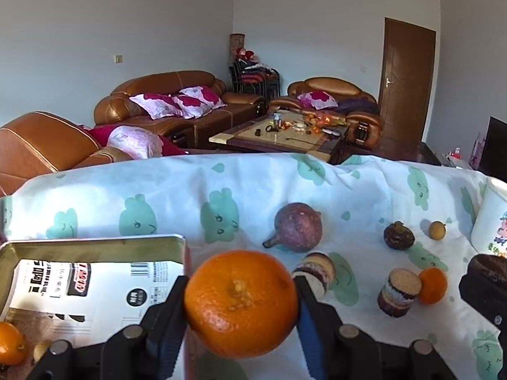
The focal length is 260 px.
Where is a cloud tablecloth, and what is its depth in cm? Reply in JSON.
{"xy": [173, 199], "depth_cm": 26.6}
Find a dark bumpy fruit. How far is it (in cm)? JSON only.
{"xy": [398, 235], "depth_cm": 25.5}
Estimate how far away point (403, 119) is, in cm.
345.8
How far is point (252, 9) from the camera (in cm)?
342.1
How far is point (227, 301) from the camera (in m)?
0.088
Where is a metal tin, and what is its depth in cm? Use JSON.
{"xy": [88, 243], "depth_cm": 19.8}
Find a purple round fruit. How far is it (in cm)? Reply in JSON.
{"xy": [297, 226], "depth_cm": 23.5}
